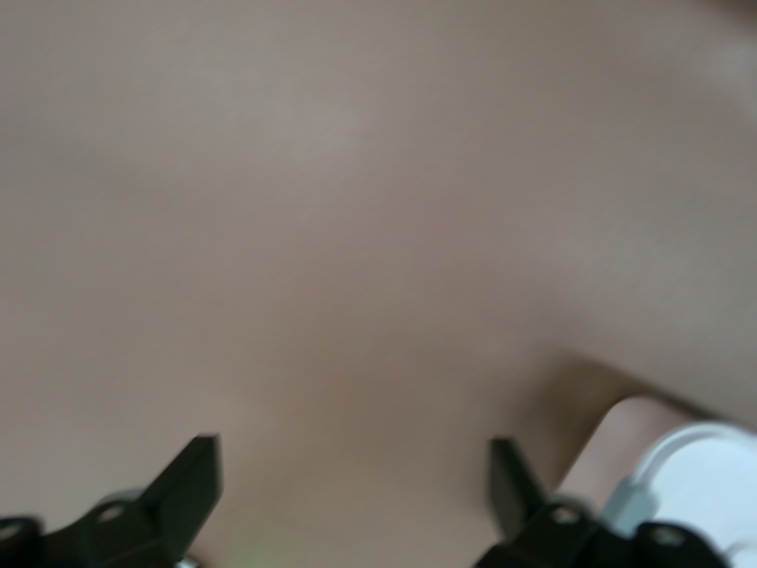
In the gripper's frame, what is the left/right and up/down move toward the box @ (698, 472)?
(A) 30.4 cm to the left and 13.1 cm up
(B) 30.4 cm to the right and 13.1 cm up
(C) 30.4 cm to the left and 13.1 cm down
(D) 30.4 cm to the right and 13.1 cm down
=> D
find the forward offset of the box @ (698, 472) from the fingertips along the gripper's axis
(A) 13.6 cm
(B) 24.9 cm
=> B
